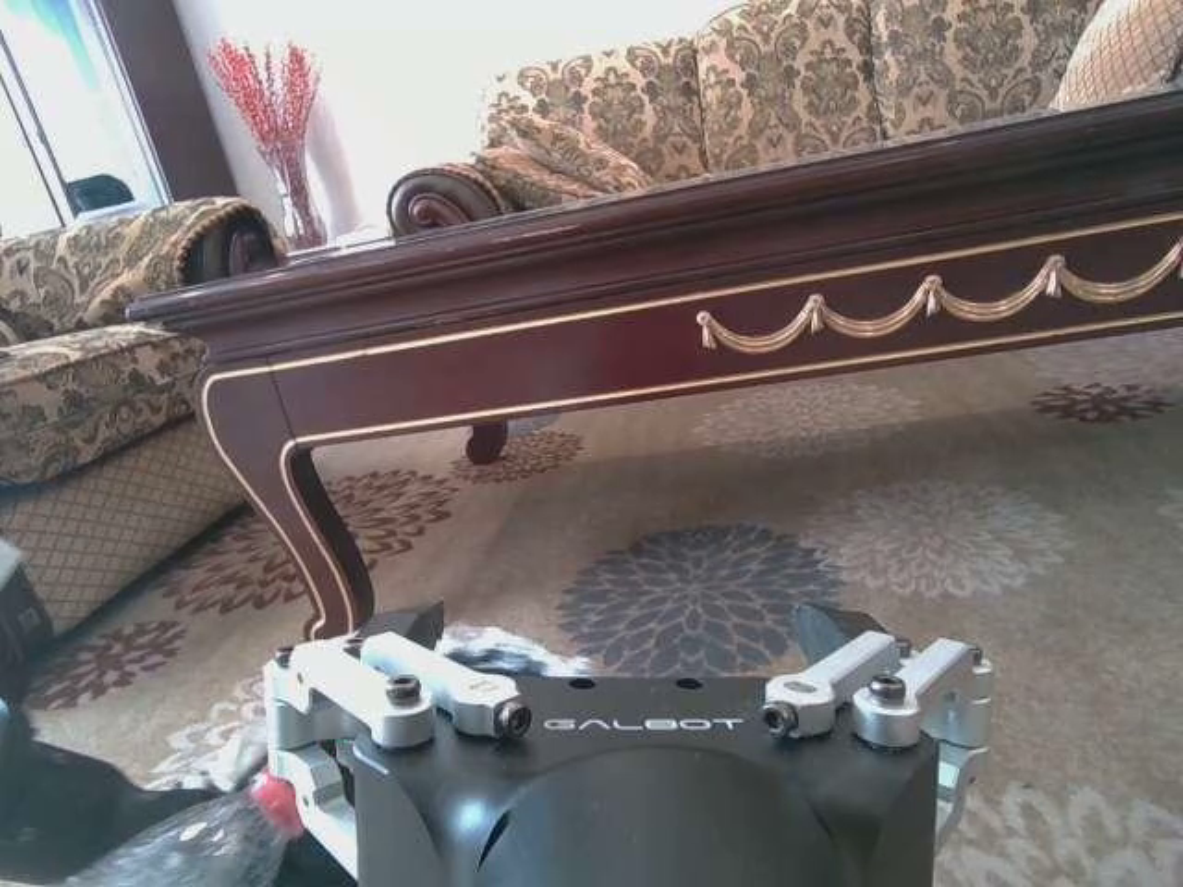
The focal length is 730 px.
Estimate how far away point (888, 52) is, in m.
2.177
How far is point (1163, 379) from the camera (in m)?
1.334
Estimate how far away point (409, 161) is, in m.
2.831
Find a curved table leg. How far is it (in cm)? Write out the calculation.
Position in the image: (272, 470)
Endpoints: (259, 513), (319, 484)
Apparent size = sqrt((319 - 259)^2 + (513 - 484)^2) = 67 px
True size: about 8.1 cm
Distance from the camera = focal length * true size / apparent size = 730 * 8.1 / 67 = 88.3 cm
